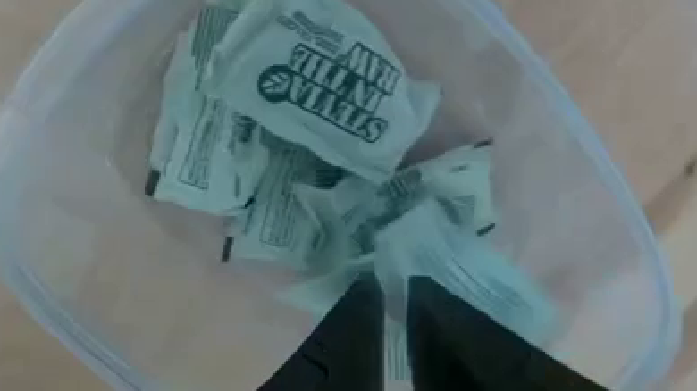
Measured across, the pale sachet at (304, 72) comes to 3.0 centimeters.
Along the camera's viewing axis, the pale sachet at (304, 72) is 11.8 centimeters out.
